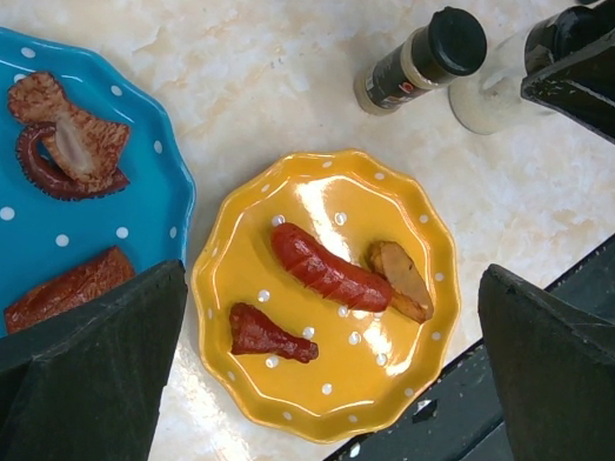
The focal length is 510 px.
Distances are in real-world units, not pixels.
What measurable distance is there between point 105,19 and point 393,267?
0.252m

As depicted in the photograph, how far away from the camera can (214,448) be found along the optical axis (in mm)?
338

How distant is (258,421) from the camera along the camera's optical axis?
0.323 m

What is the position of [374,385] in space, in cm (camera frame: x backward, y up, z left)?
(-36.8, -11.1, -4.9)

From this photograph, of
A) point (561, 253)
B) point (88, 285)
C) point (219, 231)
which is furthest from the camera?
point (561, 253)

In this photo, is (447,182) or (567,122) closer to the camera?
(447,182)

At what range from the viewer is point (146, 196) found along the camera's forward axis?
0.319 meters

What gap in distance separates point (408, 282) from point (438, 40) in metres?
0.166

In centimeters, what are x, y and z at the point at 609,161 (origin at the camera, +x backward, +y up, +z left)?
(-47.2, 6.6, -29.0)

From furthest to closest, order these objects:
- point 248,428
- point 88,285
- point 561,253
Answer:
point 561,253 > point 248,428 > point 88,285

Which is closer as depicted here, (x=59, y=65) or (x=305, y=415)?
(x=59, y=65)

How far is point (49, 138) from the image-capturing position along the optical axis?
0.281 metres

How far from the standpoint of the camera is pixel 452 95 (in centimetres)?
40.8

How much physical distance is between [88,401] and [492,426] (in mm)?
390

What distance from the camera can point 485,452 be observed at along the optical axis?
40.2 centimetres

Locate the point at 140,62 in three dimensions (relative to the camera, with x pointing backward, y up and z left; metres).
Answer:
(-0.329, 0.109, 0.108)

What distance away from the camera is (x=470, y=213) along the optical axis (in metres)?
0.414

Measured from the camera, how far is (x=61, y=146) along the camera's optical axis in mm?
283

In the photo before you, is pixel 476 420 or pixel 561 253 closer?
pixel 476 420

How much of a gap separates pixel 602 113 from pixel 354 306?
0.190 meters

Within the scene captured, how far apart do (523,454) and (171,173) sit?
258mm

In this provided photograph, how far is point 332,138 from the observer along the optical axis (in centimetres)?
37.4

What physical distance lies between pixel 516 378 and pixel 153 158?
0.260m
